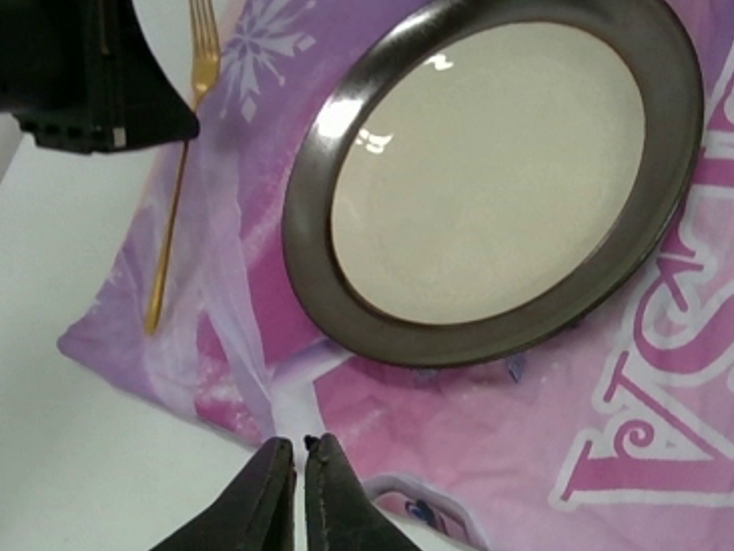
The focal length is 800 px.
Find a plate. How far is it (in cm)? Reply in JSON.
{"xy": [492, 173], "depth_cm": 39.9}
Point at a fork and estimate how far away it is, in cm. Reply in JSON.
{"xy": [207, 53], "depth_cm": 60.4}
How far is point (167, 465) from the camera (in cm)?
48.1
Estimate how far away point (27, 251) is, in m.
0.67
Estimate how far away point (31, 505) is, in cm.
54.8
